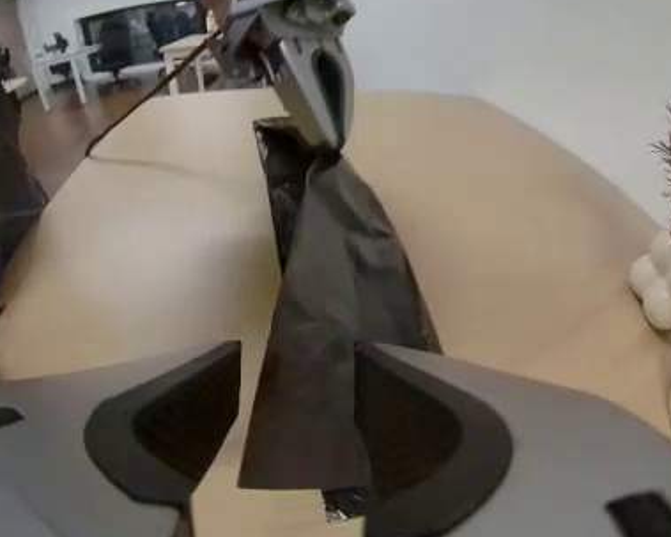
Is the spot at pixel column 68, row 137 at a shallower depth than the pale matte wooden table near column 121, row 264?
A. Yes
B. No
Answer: B.
